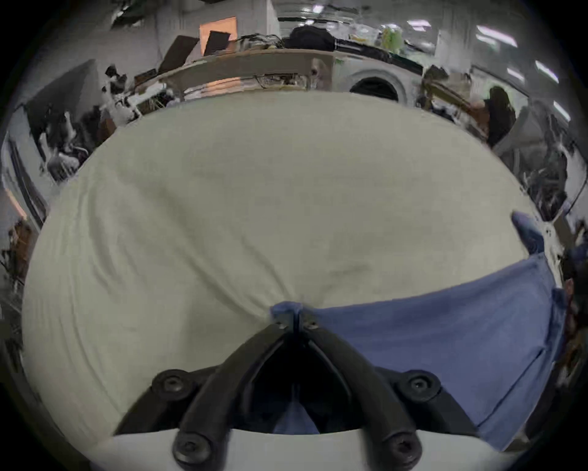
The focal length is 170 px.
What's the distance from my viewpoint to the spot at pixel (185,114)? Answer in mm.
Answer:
roughly 360 mm
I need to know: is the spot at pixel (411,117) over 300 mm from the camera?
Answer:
yes
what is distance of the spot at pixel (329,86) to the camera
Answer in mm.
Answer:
roughly 738 mm
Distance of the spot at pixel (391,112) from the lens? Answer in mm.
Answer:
roughly 378 mm
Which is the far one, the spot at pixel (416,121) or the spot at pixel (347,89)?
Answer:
the spot at pixel (347,89)
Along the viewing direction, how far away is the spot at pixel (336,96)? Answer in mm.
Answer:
roughly 441 mm
